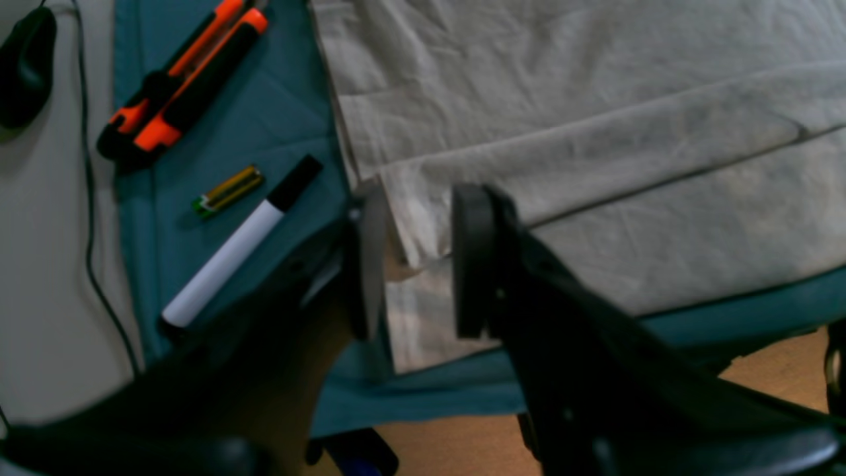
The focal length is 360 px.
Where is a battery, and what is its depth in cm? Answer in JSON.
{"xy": [228, 192], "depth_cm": 23.7}
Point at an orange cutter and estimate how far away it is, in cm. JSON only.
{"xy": [178, 85], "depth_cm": 24.1}
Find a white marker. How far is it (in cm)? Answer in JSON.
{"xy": [239, 244], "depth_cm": 23.2}
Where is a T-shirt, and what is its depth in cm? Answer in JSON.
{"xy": [595, 133], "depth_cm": 22.6}
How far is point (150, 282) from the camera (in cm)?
24.6
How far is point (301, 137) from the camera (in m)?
0.248
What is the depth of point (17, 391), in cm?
24.9
